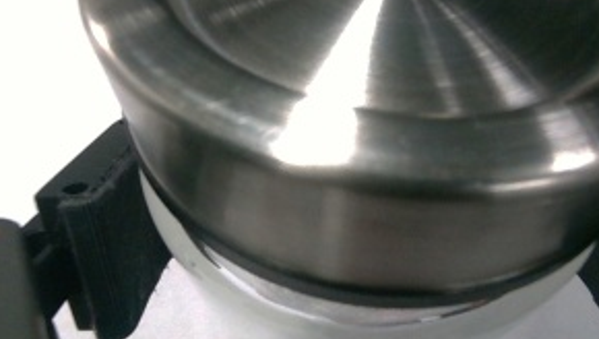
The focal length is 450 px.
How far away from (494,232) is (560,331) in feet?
0.470

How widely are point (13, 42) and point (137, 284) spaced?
0.229 metres

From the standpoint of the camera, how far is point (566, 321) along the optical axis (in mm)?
162

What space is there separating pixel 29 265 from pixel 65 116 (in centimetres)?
17.8

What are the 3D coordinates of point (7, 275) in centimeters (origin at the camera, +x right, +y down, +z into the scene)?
(-3.9, 1.4, 6.3)

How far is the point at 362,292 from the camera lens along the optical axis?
2.43 inches

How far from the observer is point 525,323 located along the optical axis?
0.162m

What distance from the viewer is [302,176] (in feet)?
0.157

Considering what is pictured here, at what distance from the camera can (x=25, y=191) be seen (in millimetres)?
200

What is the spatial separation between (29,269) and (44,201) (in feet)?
0.042

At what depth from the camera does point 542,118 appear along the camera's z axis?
5.1cm

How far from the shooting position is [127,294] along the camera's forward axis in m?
0.083

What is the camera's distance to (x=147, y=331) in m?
0.166

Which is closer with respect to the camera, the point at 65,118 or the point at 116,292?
the point at 116,292

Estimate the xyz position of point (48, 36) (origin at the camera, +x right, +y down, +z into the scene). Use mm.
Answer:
(-138, -74, 258)

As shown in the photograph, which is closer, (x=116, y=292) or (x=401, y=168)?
(x=401, y=168)

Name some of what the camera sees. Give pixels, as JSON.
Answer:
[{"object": "lid", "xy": [389, 52]}]

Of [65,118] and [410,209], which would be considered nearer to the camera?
[410,209]
